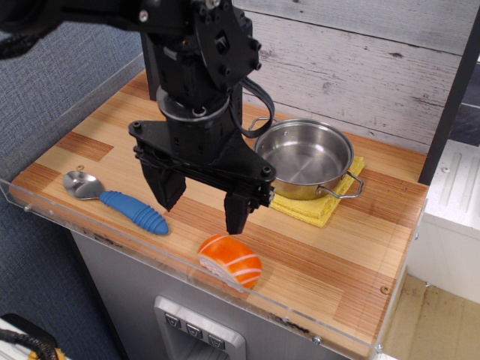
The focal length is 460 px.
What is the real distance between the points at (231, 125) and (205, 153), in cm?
2.9
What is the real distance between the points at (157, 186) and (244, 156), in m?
0.07
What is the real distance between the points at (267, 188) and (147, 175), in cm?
8.5
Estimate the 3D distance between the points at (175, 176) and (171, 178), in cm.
0.5
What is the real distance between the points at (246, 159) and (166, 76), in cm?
7.2
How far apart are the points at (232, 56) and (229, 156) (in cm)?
7.2
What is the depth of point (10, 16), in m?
0.14
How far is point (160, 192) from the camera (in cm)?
31.9
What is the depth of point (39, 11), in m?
0.14
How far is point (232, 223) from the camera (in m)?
0.30
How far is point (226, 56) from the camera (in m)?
0.22
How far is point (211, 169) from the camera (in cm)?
27.6
